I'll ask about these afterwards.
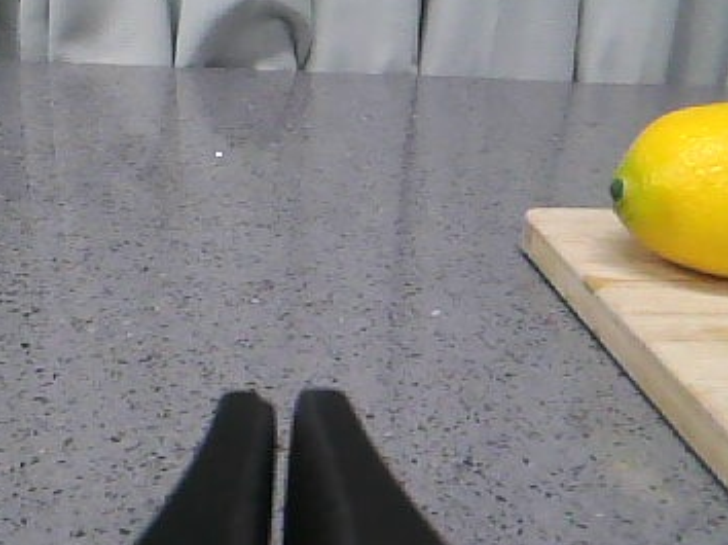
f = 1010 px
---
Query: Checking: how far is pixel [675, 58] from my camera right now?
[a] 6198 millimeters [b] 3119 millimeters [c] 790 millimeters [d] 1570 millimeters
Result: c
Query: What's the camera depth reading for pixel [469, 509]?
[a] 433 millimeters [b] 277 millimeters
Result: b
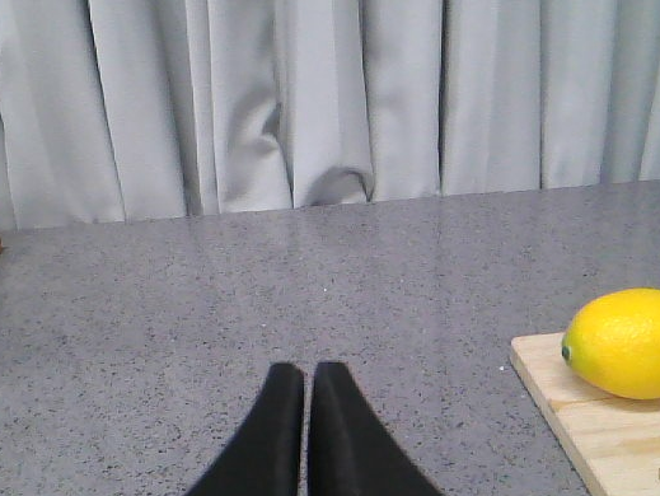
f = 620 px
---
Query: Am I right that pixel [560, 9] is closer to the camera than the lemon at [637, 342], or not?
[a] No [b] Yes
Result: a
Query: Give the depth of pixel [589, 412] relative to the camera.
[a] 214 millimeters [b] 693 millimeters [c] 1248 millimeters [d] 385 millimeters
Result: d
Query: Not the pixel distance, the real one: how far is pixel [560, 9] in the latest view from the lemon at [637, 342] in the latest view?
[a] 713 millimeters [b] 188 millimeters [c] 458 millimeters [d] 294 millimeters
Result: c
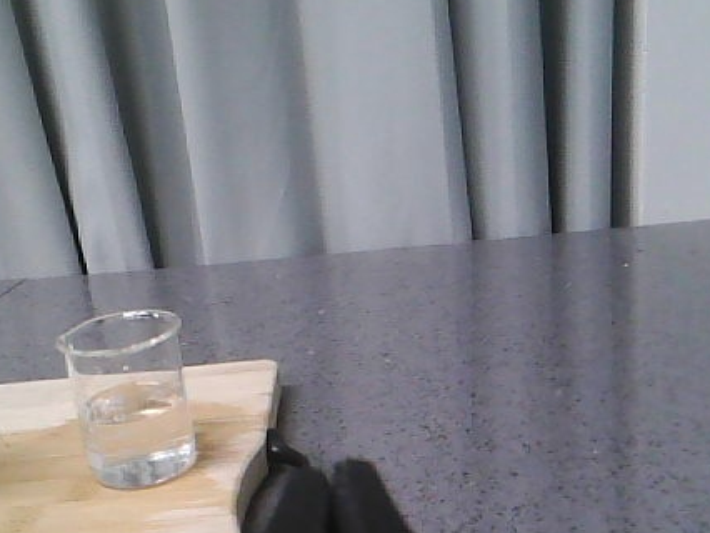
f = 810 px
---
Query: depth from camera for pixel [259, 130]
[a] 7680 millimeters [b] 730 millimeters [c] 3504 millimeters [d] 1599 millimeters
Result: b
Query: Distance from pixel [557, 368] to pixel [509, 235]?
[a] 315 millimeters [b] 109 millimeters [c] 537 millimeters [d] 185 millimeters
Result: a
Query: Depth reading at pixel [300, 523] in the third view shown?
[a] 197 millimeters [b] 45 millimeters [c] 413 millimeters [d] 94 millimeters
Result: d
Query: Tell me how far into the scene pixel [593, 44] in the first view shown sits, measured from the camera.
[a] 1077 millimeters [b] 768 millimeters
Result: b
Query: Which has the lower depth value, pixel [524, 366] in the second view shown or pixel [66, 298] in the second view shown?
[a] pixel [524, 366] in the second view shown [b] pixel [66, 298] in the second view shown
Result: a
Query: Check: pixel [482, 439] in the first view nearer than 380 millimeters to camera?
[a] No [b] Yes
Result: b
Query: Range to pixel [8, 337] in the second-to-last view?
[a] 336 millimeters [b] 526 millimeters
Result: b
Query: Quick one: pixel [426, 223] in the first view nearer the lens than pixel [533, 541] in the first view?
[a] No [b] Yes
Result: a
